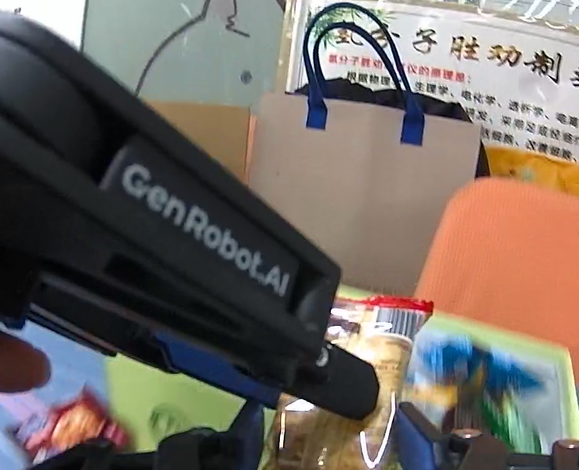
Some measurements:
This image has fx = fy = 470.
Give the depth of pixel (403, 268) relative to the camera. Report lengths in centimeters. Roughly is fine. About 86 cm from the camera.
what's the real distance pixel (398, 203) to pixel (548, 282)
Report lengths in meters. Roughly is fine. My estimate is 0.30 m.
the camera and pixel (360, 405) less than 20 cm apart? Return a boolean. True
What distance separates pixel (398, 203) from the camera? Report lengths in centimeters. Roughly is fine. Roughly 84 cm from the viewpoint.
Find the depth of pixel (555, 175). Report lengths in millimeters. I'd say 895 mm.
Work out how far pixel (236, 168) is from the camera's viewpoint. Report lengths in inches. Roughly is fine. Depth: 37 in.
